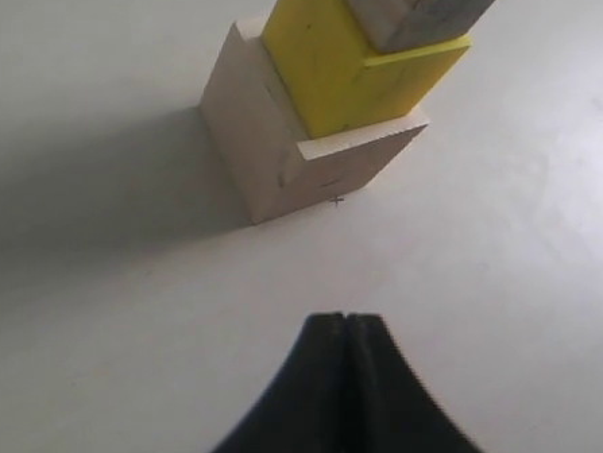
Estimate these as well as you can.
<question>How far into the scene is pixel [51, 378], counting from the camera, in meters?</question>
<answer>I'd estimate 0.309 m.</answer>
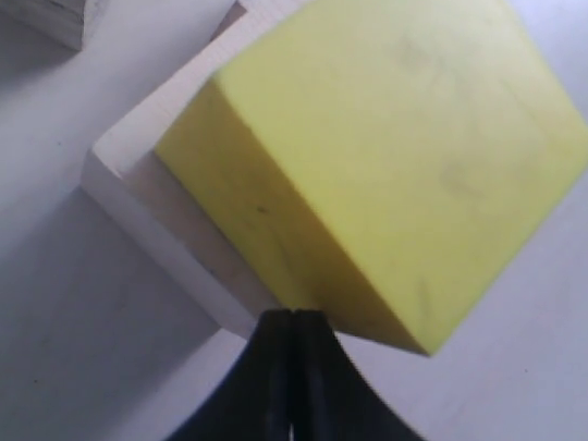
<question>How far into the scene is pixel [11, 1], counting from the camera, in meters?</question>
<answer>I'd estimate 0.184 m.</answer>
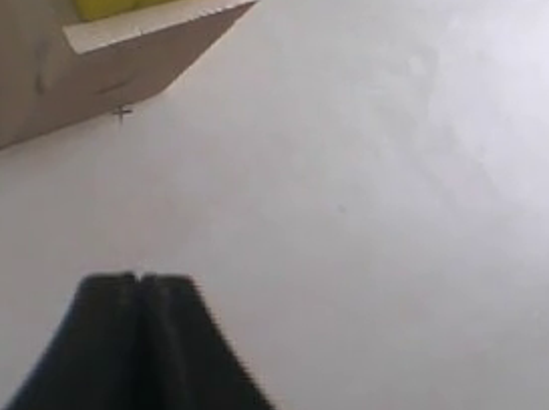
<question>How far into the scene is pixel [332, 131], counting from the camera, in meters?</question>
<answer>I'd estimate 0.445 m.</answer>
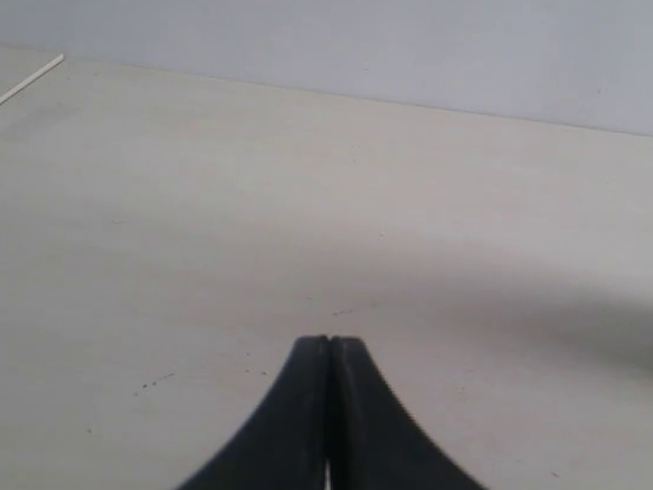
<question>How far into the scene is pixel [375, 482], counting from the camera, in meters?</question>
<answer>I'd estimate 0.070 m.</answer>
